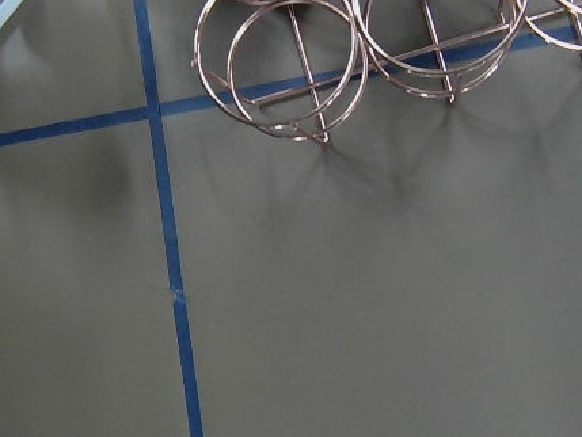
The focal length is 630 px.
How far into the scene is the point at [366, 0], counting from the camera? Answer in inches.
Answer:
16.7 in.
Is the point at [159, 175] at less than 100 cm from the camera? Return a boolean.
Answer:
True
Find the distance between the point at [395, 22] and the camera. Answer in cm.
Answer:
42.2 cm.
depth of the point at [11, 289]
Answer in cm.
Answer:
48.5 cm.
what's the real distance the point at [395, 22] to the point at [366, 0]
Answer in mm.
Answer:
25 mm.
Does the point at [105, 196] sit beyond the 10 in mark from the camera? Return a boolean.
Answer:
True
